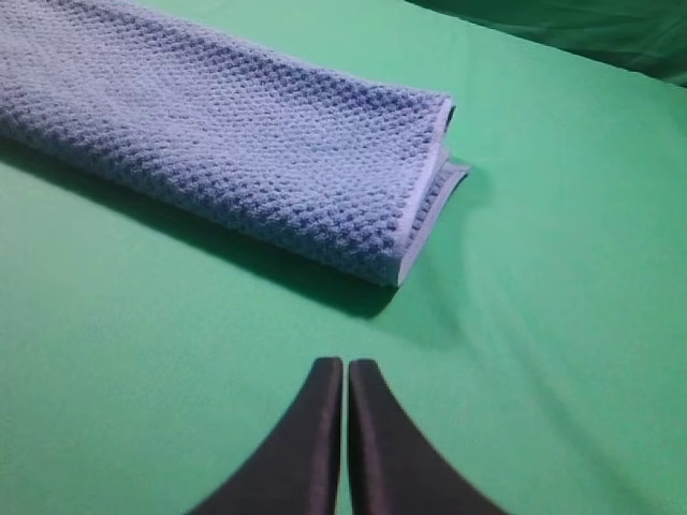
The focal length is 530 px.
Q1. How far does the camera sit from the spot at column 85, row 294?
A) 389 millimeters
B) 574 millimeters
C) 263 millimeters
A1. C) 263 millimeters

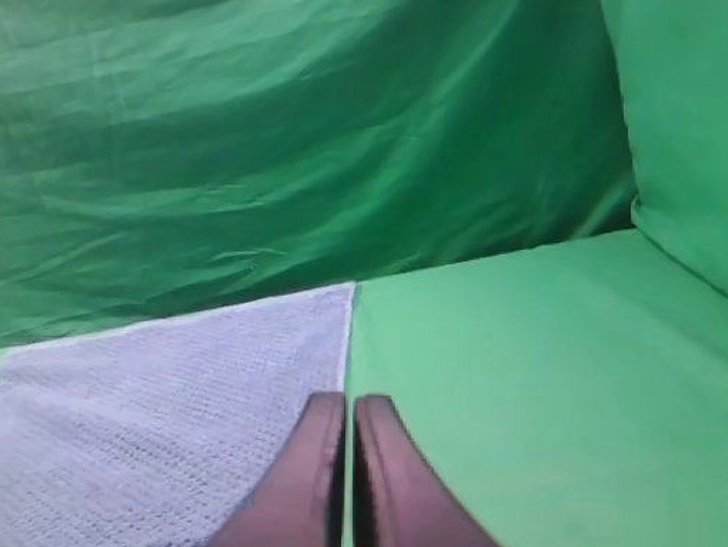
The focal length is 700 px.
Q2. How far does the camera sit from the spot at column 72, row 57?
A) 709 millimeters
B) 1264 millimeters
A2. A) 709 millimeters

